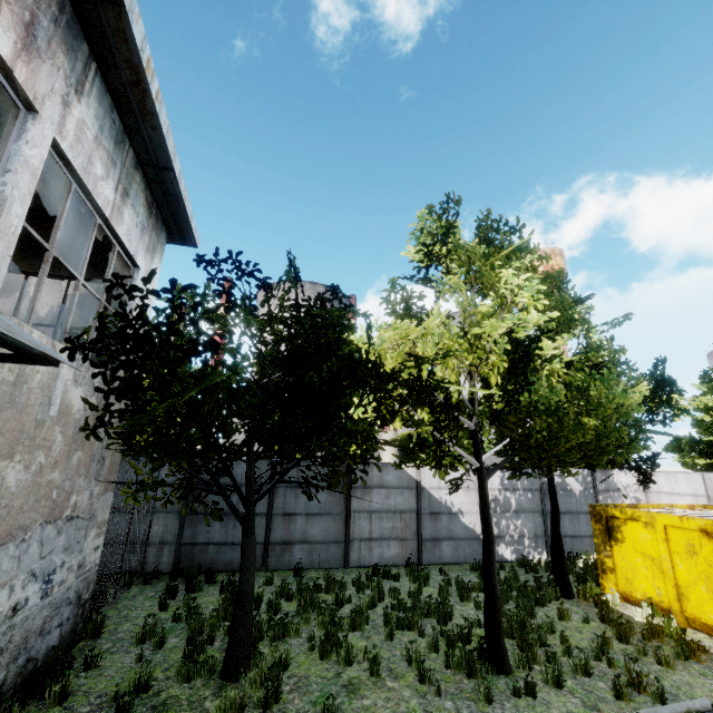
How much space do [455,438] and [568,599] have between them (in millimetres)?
6912

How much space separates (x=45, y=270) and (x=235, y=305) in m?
2.79

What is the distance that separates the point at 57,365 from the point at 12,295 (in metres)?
92.7

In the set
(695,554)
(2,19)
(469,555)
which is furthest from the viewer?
(469,555)

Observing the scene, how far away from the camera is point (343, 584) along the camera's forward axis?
1070 centimetres

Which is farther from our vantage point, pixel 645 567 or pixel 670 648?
pixel 645 567

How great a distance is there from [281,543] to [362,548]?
3.03 m

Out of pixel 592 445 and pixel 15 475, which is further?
pixel 592 445

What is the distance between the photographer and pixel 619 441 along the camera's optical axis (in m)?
16.6

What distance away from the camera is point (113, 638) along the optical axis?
7516 millimetres

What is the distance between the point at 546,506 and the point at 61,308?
18722mm

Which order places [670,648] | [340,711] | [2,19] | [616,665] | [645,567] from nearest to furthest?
[2,19] → [340,711] → [616,665] → [670,648] → [645,567]

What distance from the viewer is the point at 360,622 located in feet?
26.9

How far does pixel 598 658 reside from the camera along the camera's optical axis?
719 centimetres

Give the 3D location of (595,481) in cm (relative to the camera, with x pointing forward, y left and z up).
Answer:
(1645, -1103, -578)

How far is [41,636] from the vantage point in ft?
19.6

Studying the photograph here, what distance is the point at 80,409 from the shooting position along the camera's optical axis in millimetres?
6496

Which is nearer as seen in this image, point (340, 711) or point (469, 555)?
point (340, 711)

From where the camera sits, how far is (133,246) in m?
8.04

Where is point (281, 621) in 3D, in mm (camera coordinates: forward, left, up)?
(7887, 1664, -5853)

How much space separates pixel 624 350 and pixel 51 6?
1099cm

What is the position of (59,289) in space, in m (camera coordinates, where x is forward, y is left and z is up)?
(72.38, 60.27, 13.68)

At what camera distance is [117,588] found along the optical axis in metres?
9.55
